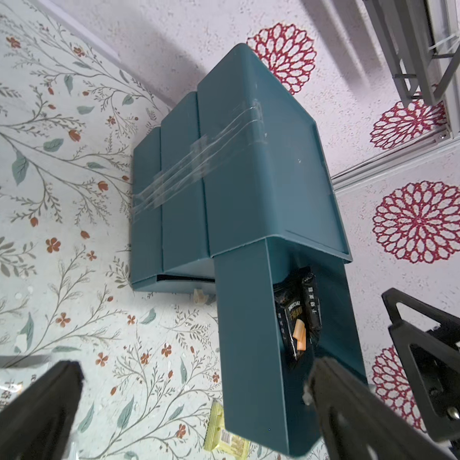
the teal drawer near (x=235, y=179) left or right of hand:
right
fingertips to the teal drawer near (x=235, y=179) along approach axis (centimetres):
16.8
